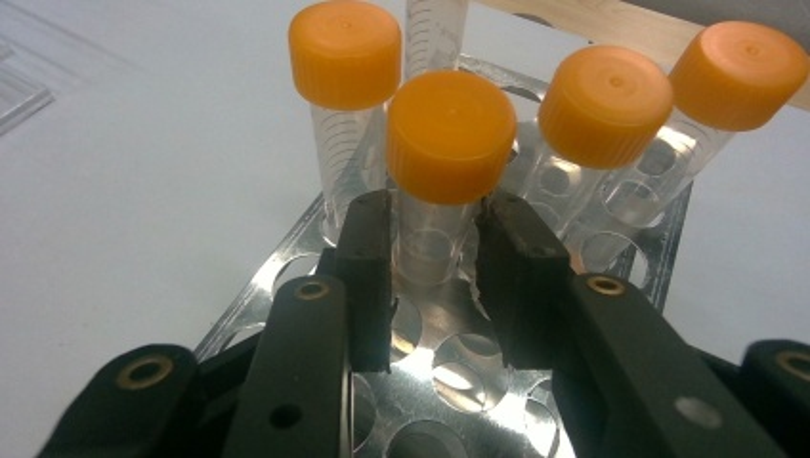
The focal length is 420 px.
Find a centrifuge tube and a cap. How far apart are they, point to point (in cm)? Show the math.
Centrifuge tube: at (344, 33), depth ≈ 7.2 cm
Cap: at (606, 107), depth ≈ 6.8 cm
Gap in the image plane ≈ 4.6 cm
Depth gap = 7.2 − 6.8 = 0.4 cm
Total distance = √(gap in the image plane² + depth gap²) = √(4.6² + 0.4²) = 4.6 cm
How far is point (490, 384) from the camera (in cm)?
8.6
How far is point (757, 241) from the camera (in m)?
0.208
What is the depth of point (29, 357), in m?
0.167
